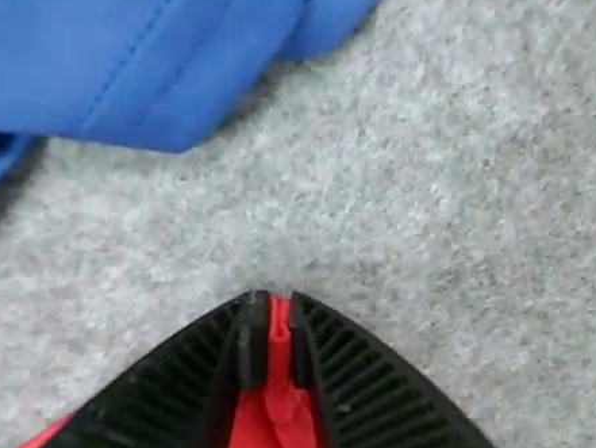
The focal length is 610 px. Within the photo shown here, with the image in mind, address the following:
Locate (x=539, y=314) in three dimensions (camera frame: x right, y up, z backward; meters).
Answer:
(0.052, -0.019, -0.134)

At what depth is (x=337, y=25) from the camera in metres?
0.104

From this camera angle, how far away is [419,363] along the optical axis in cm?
13.3

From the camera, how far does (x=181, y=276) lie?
0.395ft

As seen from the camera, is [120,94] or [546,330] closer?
[120,94]

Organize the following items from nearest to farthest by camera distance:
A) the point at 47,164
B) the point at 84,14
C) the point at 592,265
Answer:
the point at 84,14
the point at 47,164
the point at 592,265

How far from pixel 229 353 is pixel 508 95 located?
7.2 centimetres

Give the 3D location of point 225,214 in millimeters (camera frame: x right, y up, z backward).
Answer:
(-14, 2, -118)

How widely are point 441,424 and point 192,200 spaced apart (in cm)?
5.9

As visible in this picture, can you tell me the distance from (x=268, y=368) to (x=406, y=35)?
0.221 feet

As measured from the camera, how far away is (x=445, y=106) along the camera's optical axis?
0.118 meters

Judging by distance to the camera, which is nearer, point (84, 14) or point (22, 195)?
point (84, 14)

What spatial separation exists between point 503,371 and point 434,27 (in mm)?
75

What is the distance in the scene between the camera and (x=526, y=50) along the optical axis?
117 millimetres

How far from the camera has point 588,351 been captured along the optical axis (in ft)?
0.452

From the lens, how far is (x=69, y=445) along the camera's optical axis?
83 mm

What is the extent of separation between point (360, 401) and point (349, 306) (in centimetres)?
3.6

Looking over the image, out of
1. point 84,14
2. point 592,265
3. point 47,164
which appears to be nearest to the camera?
point 84,14

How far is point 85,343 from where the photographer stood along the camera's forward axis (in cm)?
12.2

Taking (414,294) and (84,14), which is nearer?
(84,14)

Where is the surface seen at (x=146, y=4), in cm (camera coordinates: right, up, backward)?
(-2.2, 3.1, -8.6)

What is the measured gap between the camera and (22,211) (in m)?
0.113
